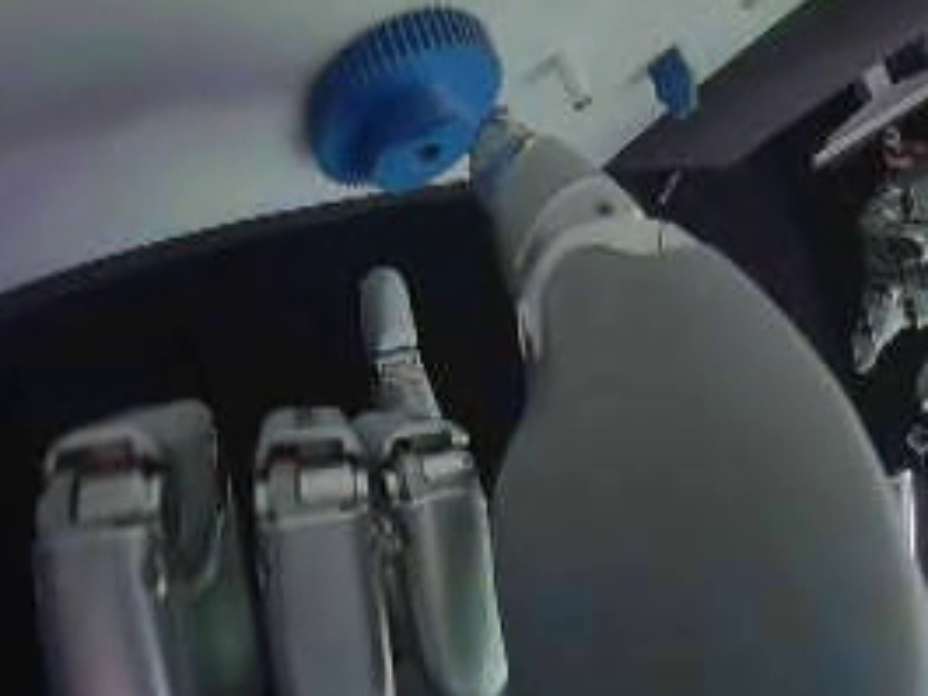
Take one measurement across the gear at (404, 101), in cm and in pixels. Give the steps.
Actual size: about 5.7 cm
Opposite edges: (308, 150), (496, 56)
Size in the image = sqrt((496 - 308)^2 + (150 - 56)^2) = 210 px
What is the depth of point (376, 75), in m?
0.11
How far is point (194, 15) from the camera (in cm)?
7.0
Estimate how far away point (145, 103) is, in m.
0.08
